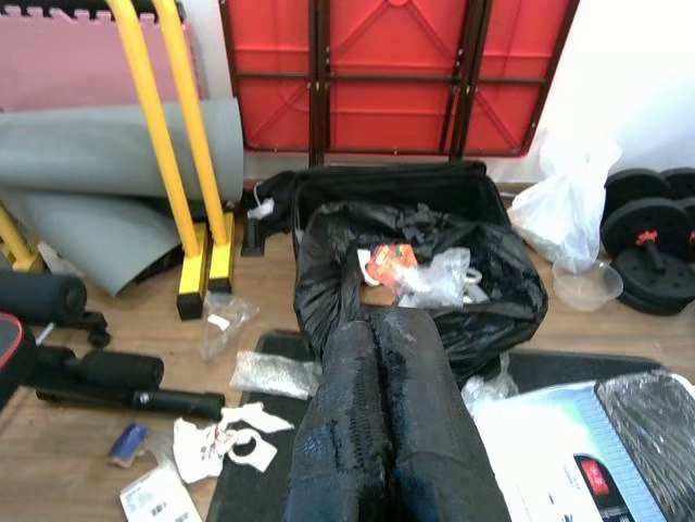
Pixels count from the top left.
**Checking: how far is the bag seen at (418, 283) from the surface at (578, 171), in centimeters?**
I'd say 65.2 centimeters.

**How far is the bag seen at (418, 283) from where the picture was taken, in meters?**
It's about 0.922 meters away.

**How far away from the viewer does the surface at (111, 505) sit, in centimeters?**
I'd say 78.0 centimeters.

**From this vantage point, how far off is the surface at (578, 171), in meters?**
Depth: 1.229 meters.

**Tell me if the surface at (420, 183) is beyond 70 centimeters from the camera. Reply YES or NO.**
YES.

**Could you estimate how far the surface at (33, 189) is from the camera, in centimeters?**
Looks like 100.2 centimeters.

